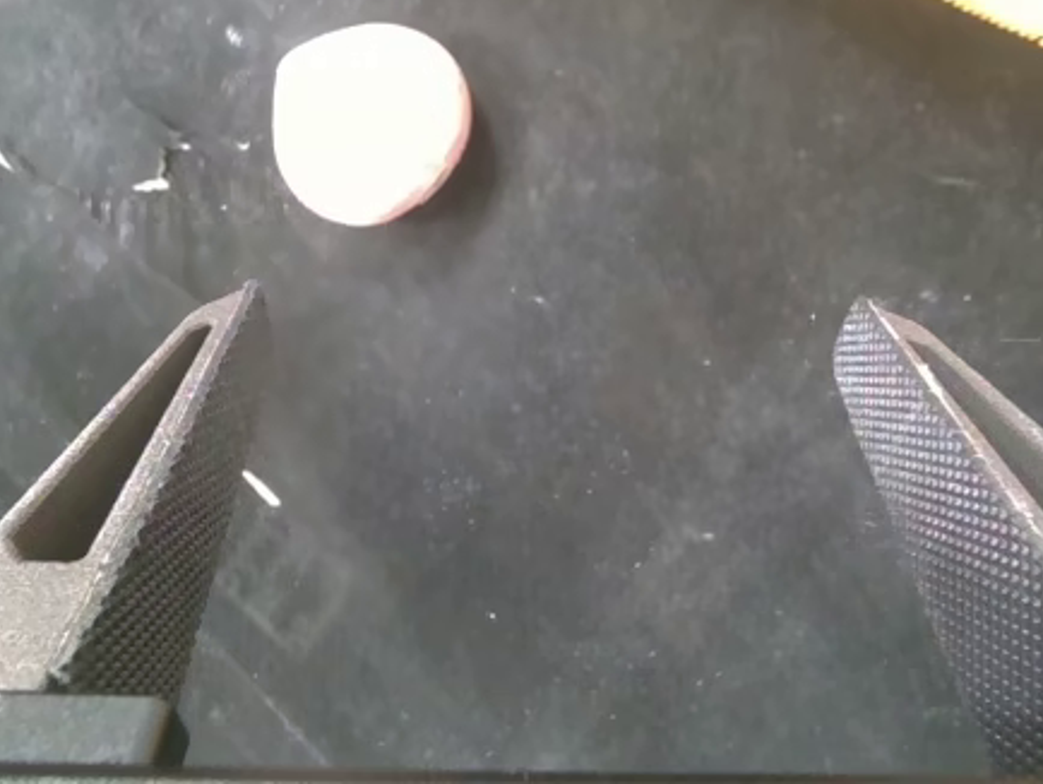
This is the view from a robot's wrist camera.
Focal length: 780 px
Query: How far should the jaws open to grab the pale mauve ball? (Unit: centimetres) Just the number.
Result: 6.8
